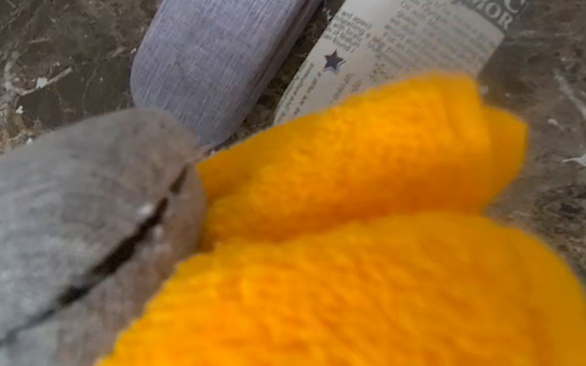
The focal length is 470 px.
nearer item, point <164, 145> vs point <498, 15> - Point <164, 145>
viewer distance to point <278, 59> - 9 in
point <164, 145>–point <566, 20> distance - 8 in
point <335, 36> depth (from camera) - 8 in
